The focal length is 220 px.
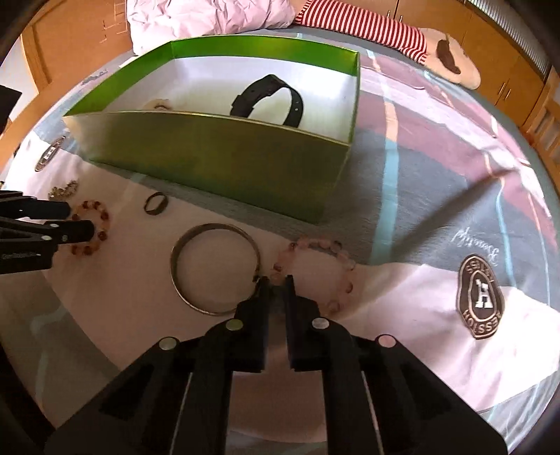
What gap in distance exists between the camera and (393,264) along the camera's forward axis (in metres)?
0.136

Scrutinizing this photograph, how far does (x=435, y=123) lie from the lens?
0.244m

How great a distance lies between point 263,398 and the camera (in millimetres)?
94

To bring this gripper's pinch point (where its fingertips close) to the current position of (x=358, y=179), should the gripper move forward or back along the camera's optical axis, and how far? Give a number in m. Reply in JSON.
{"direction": "forward", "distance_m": 0.041}

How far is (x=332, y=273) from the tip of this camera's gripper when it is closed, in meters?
0.035

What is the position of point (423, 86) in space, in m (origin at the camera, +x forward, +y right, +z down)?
(0.334, 0.345, -0.333)

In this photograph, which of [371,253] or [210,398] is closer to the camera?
[210,398]

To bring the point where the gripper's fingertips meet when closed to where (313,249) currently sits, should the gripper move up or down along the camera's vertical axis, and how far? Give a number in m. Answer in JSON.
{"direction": "up", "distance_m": 0.023}

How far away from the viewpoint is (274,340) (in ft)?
0.365

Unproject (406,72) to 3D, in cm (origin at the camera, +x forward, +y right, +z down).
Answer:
(36.0, 32.6, -39.1)

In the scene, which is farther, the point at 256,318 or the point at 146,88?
the point at 146,88

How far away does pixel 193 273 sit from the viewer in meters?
0.128

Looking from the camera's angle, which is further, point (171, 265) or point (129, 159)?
point (129, 159)

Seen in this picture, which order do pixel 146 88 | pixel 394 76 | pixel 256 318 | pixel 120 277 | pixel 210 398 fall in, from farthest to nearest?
pixel 394 76 → pixel 146 88 → pixel 120 277 → pixel 256 318 → pixel 210 398

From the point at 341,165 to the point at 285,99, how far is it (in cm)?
18.3

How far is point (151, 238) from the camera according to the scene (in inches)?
5.40

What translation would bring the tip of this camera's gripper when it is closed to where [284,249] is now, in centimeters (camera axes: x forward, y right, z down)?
(0.9, 0.4, -2.3)

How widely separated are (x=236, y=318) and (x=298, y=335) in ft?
0.088

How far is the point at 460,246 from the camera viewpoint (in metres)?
0.143

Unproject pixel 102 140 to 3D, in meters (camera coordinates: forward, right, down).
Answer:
(0.134, -0.155, -0.078)

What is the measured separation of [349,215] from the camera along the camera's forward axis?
6.01 inches

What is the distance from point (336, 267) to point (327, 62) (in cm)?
23.6

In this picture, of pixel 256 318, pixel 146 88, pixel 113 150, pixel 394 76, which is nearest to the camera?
pixel 256 318

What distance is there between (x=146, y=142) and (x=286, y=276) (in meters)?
0.130

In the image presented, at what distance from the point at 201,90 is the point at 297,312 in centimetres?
29.1

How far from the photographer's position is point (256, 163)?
11.3 centimetres

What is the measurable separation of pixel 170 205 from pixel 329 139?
124 millimetres
